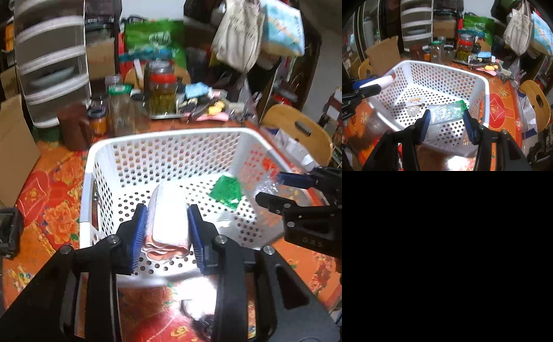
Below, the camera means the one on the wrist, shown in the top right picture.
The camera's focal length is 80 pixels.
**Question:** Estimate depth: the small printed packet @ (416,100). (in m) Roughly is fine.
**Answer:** 0.27

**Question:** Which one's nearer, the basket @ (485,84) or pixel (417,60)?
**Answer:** basket @ (485,84)

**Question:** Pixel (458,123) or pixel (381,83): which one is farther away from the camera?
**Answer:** pixel (458,123)

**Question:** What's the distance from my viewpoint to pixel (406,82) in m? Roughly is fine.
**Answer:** 0.31

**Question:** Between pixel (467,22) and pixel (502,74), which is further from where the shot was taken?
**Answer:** pixel (467,22)

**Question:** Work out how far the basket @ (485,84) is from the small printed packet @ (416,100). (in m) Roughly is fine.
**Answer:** 0.23

